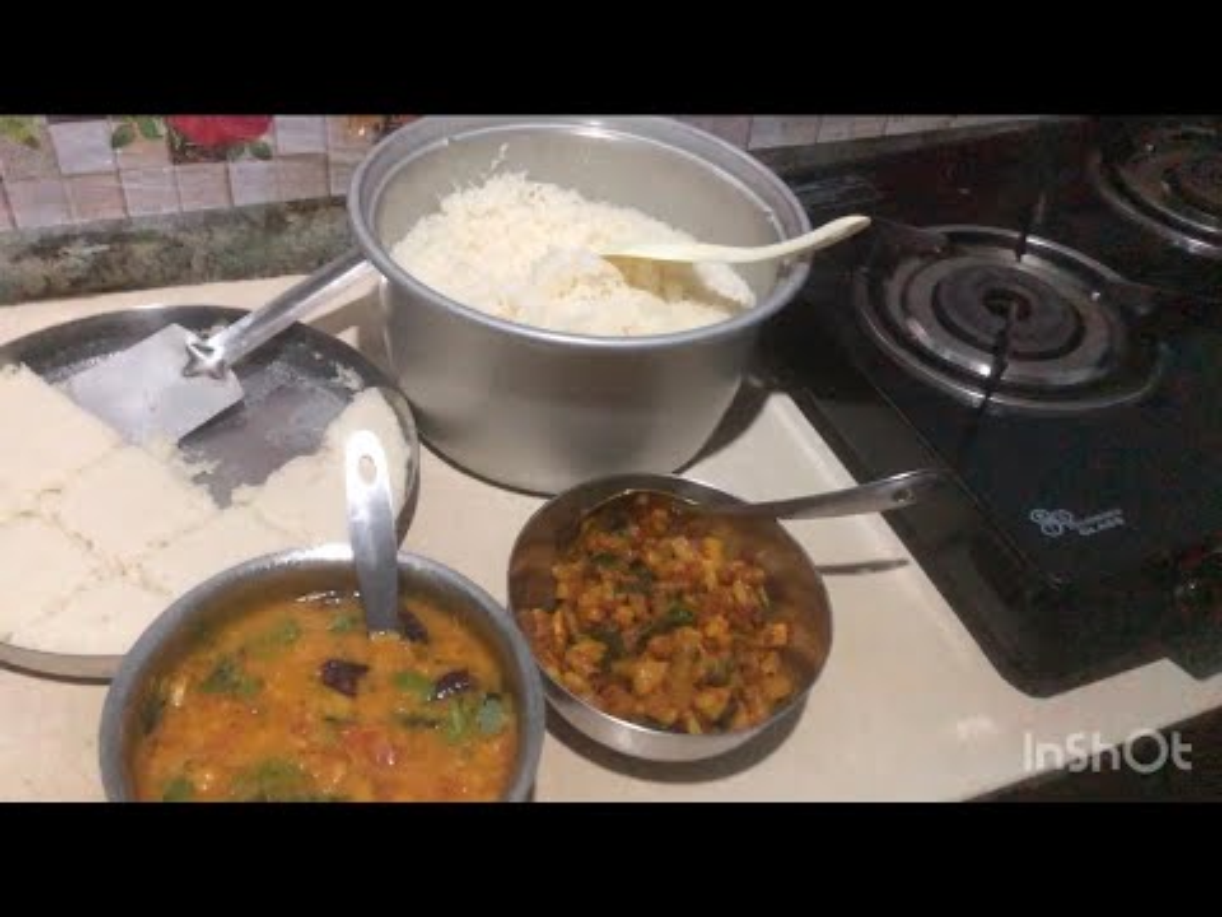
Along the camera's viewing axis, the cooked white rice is 87.3 cm out.
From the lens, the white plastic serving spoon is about 85.9 cm away.
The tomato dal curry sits 73.5 cm from the camera.
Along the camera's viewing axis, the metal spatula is 88.4 cm out.
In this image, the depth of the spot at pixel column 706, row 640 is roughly 78.7 cm.
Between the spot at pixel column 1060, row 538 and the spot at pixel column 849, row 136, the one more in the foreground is the spot at pixel column 1060, row 538.
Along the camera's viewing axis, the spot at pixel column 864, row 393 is 88.6 cm out.
